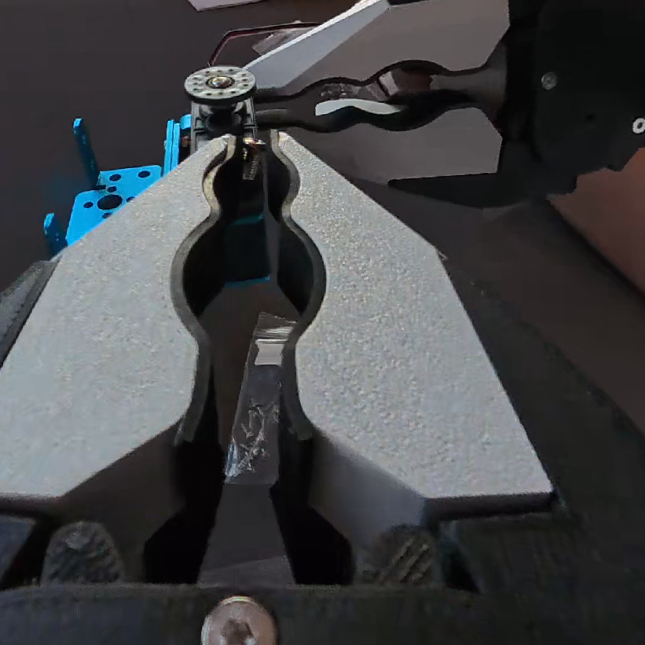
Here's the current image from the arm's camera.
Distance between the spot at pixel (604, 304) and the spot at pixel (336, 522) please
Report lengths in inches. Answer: 12.5 inches
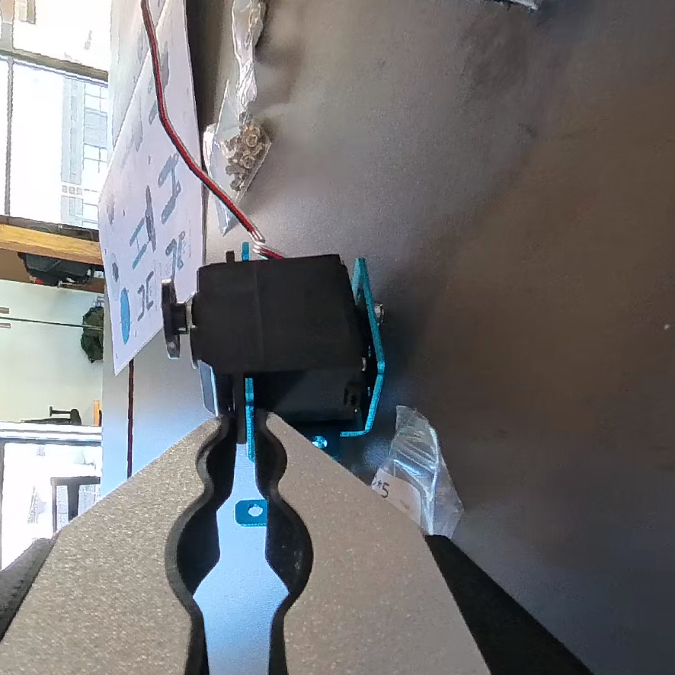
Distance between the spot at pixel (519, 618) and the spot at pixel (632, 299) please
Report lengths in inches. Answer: 2.3 inches
